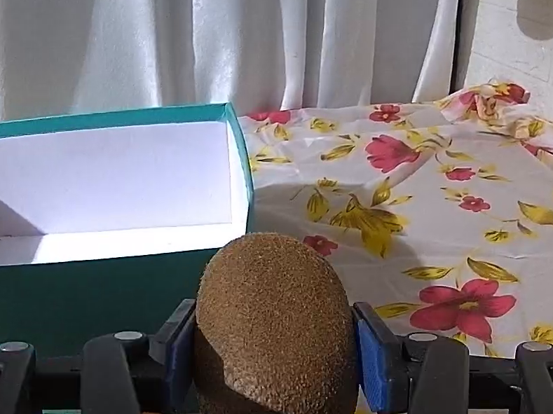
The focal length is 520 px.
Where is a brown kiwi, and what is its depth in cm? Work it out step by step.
Position in the image: (274, 340)
Edges: (194, 347), (355, 343)
Span in the image = √((355 − 194)² + (347 − 343)²) = 161 px
Real span ≈ 3.6 cm
Depth = focal length × real span ÷ span in the image = 520 × 3.6 ÷ 161 = 11.6 cm
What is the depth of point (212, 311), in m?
0.11
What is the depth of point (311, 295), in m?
0.12
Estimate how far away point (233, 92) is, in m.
0.64
